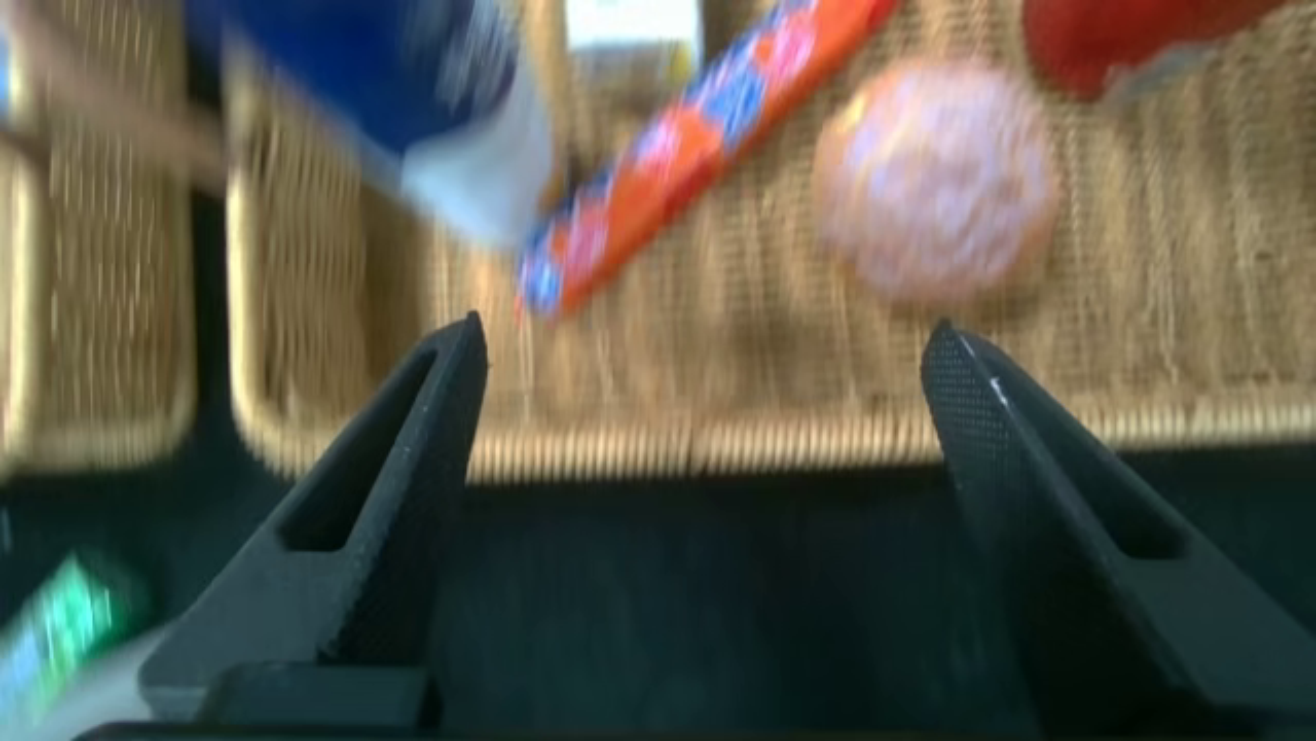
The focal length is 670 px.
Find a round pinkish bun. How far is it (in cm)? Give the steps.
Location: (940, 178)
Endpoints: (936, 56), (936, 305)
Apparent size = 305 - 56 = 249 px
Actual size: about 7.2 cm
Distance from the camera = focal length * actual size / apparent size = 670 * 7.2 / 249 = 19.4 cm
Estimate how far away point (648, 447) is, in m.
0.18
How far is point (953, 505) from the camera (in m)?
0.24
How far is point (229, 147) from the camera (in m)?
0.19
